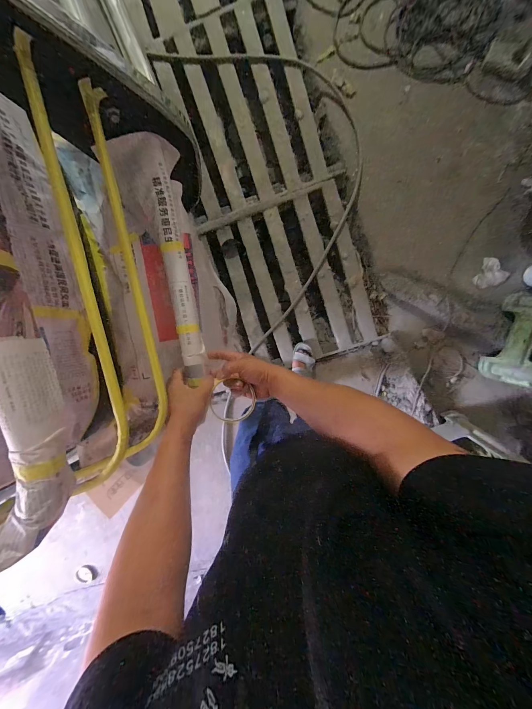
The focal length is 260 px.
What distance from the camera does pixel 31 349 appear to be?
9.56 inches

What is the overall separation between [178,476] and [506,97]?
1.827 m

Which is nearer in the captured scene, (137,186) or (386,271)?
(137,186)

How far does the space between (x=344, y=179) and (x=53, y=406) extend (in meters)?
1.369

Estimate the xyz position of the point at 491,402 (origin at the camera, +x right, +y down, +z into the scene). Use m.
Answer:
(1.170, 0.251, 1.354)

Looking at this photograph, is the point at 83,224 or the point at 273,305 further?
the point at 273,305

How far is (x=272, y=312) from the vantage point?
1249 millimetres

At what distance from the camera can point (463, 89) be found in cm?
109.6

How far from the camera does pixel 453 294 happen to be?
4.049ft

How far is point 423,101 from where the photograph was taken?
1.115 metres

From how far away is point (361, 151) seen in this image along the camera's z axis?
1189 mm

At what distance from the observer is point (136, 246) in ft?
1.573

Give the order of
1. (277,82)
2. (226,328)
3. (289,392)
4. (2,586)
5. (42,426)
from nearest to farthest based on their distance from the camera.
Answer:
(42,426) < (289,392) < (226,328) < (277,82) < (2,586)

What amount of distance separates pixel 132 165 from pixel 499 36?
1613 mm

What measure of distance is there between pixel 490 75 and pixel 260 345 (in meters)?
1.485

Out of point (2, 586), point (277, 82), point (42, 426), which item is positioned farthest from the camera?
point (2, 586)

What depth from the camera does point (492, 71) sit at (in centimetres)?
108.6

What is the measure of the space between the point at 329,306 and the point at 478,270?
2.328 ft

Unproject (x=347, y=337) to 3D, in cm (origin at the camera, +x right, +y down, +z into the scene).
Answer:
(39.4, -8.0, 126.0)

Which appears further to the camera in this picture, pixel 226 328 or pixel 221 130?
pixel 221 130

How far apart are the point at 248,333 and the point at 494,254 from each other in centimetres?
117.5

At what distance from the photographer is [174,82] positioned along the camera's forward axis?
1.120 meters

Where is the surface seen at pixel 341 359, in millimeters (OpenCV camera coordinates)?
(370, 25, 1285)
